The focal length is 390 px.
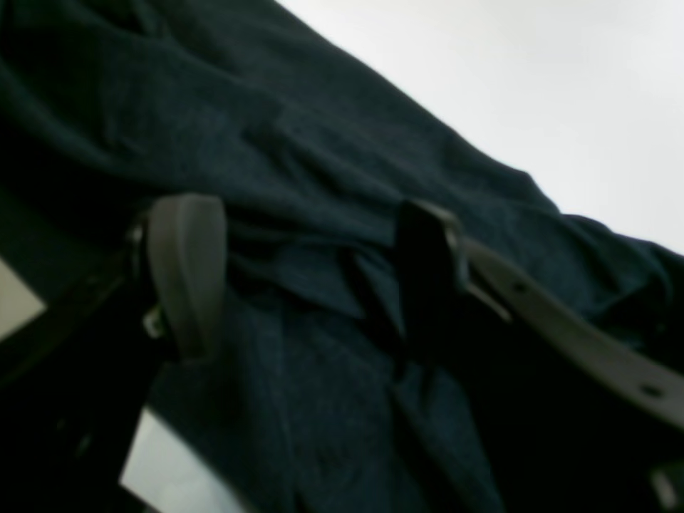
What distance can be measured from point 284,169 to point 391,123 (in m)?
0.056

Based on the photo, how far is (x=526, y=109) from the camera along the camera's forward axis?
0.206 metres

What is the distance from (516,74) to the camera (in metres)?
0.209

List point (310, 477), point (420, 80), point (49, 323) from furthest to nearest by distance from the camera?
1. point (420, 80)
2. point (310, 477)
3. point (49, 323)

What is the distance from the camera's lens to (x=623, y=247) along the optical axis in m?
0.172

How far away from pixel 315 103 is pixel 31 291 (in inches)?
5.36

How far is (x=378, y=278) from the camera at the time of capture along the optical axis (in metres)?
0.149

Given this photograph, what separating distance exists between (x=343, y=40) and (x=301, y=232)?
0.106 metres

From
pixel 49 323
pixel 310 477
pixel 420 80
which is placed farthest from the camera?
pixel 420 80

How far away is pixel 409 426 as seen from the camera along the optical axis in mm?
144

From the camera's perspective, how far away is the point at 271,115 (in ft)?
0.503

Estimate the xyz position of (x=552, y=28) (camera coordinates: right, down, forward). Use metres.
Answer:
(0.112, -0.122, 0.218)

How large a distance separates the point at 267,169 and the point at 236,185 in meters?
0.014

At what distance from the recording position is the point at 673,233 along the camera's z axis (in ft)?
0.688

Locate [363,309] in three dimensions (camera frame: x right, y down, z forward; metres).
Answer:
(0.008, 0.020, 0.151)

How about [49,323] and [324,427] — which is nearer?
[49,323]

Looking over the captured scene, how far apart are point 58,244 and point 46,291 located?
0.018 meters

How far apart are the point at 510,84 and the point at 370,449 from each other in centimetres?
18.7

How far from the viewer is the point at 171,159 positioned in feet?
0.464

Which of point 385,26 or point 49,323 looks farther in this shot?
point 385,26

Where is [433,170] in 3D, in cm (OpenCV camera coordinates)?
(3.8, -3.7, 17.1)

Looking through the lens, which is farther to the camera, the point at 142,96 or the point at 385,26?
the point at 385,26

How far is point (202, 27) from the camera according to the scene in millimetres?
168
